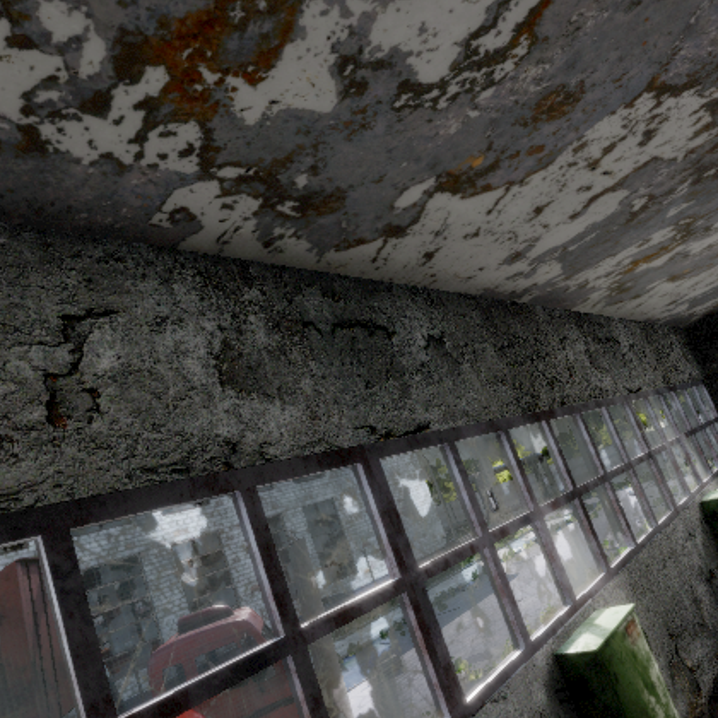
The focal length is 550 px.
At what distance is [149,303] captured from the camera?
13.2 ft

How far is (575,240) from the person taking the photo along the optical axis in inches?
284

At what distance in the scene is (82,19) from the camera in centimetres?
265

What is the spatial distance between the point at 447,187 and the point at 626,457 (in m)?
6.84

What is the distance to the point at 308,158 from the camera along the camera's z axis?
400cm

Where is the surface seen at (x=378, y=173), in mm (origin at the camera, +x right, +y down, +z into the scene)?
(157, -1395, 4439)

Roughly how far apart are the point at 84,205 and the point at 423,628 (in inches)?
159

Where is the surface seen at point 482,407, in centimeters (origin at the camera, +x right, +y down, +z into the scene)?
(152, 63, 665)

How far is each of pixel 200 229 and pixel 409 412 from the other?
8.56ft

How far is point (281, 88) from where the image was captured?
3.37 meters

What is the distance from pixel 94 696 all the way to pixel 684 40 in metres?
5.71

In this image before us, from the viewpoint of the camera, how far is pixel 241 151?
371cm

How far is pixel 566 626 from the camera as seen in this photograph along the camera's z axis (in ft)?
19.1

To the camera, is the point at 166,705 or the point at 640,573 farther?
the point at 640,573

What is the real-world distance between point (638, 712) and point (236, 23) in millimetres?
6711

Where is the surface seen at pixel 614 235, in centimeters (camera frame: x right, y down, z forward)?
(343, -160, 753)

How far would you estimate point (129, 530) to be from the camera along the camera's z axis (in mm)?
26054

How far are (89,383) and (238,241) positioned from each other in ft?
5.81

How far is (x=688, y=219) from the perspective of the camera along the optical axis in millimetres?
7983

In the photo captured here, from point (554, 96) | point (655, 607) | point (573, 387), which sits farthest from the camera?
point (573, 387)

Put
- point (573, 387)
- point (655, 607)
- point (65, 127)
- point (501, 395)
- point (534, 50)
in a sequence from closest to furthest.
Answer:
1. point (65, 127)
2. point (534, 50)
3. point (501, 395)
4. point (655, 607)
5. point (573, 387)

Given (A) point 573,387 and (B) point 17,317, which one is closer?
(B) point 17,317

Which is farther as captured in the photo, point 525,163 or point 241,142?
point 525,163
